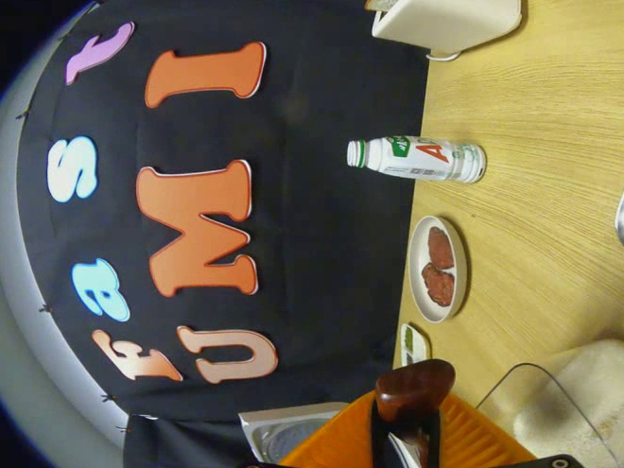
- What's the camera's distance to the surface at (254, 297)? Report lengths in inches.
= 32.3
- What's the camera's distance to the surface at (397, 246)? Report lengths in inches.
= 32.2
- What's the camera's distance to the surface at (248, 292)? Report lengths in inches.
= 31.9
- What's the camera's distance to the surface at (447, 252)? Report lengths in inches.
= 19.2
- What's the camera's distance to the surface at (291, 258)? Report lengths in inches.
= 31.5
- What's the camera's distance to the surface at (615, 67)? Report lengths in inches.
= 5.0
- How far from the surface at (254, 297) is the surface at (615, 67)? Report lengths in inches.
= 35.4
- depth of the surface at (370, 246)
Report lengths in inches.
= 31.9
